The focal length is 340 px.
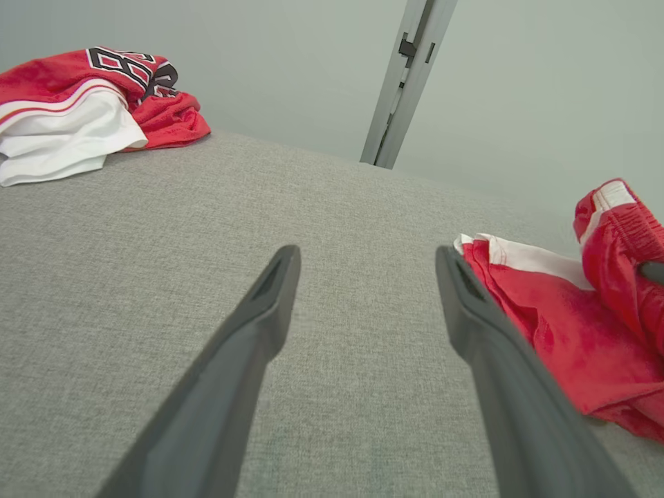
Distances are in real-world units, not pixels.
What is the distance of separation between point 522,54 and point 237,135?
0.56 m

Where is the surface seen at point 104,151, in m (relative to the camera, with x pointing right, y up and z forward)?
(-0.180, 0.078, 0.274)

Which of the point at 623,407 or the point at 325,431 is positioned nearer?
the point at 325,431

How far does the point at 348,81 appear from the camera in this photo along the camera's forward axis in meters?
0.62

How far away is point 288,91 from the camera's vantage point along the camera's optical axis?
2.077ft

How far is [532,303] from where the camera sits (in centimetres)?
23.9

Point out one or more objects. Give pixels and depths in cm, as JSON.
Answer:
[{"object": "garment", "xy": [572, 346], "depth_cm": 21.9}]

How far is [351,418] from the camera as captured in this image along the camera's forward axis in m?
0.17

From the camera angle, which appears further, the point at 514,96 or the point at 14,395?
the point at 514,96

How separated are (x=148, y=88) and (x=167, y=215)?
17.8 cm

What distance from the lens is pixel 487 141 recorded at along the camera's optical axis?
700 mm

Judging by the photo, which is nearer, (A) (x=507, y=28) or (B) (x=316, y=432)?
(B) (x=316, y=432)

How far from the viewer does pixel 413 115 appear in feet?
2.18

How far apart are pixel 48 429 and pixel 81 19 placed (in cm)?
68.2

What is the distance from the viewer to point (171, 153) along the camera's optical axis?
1.048 ft

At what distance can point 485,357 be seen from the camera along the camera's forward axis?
0.07 m

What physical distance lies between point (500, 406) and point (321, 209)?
249mm

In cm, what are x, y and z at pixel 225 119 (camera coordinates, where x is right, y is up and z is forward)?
(-20.8, 25.4, 66.5)
